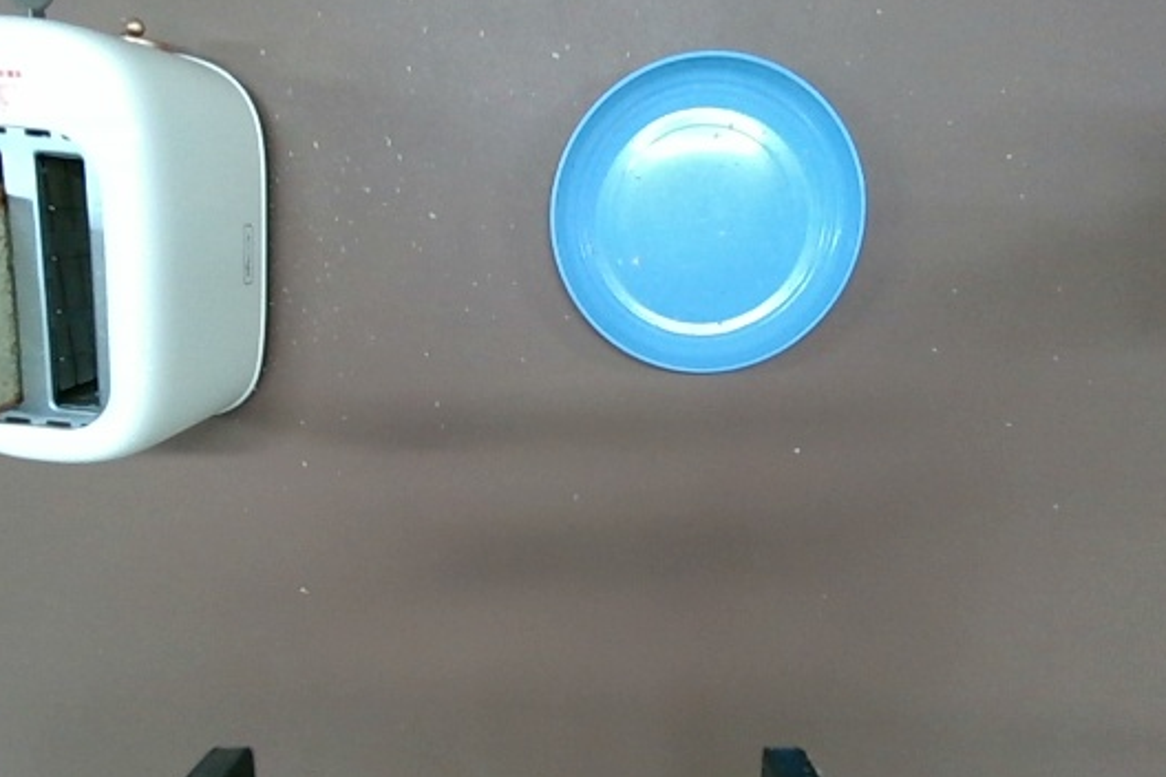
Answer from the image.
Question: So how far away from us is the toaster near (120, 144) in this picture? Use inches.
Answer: 16.2 inches

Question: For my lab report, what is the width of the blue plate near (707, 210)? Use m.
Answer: 0.198 metres

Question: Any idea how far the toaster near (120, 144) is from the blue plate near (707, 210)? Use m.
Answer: 0.341 metres

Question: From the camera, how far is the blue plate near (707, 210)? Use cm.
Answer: 55.7 centimetres

